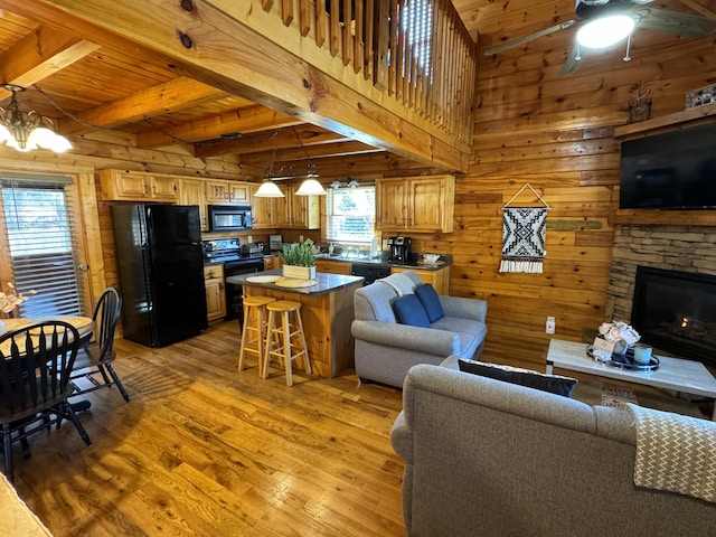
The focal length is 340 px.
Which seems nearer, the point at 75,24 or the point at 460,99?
the point at 75,24

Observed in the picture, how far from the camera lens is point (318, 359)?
3389 millimetres

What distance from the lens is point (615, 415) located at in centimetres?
118

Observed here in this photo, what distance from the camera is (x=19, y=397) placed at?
2.03 meters

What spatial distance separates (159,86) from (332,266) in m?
2.95

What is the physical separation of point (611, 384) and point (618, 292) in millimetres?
948

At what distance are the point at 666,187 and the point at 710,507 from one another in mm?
2886

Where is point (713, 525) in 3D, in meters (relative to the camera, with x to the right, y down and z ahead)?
(1.13, 0.81, 1.07)

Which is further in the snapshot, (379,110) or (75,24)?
(379,110)

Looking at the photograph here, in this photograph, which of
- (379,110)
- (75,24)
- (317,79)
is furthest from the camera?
(379,110)

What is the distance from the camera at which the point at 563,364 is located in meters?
2.66

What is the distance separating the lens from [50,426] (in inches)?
99.9

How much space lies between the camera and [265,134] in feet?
13.9

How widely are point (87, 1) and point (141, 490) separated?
7.63 ft

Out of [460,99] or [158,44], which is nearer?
[158,44]

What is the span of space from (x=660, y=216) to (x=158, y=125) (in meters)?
5.38

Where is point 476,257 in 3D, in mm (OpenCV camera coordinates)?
(1556, -140, 4441)

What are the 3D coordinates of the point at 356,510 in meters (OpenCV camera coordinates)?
(-0.01, 1.32, 1.84)

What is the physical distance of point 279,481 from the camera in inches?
79.9

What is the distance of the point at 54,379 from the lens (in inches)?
86.2

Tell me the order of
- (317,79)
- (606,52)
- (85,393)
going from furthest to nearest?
1. (606,52)
2. (85,393)
3. (317,79)

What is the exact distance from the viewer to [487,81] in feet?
13.6

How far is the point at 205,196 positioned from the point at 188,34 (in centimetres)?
403
